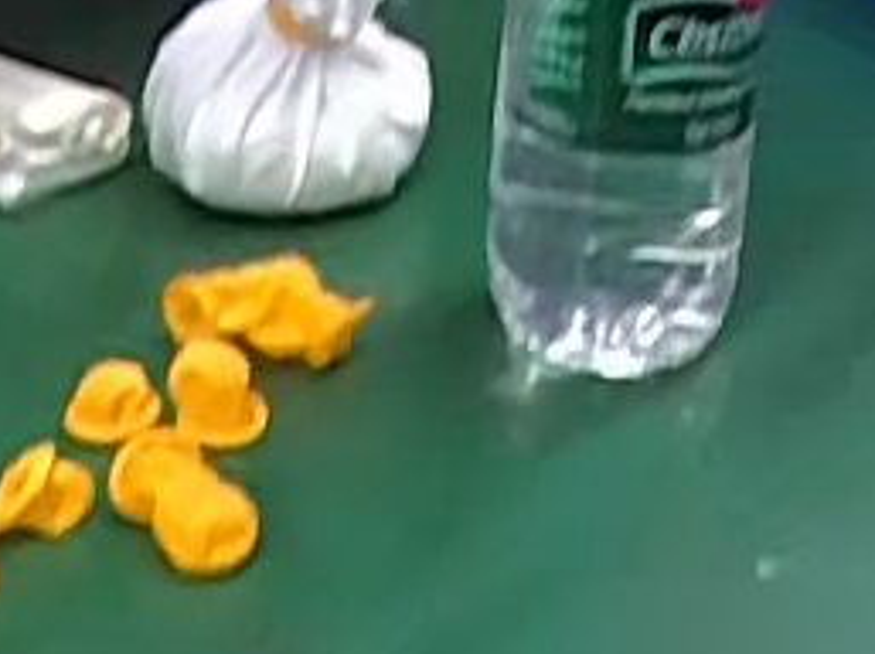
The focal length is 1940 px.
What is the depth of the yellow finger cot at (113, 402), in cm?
44.9
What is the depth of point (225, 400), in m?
0.45
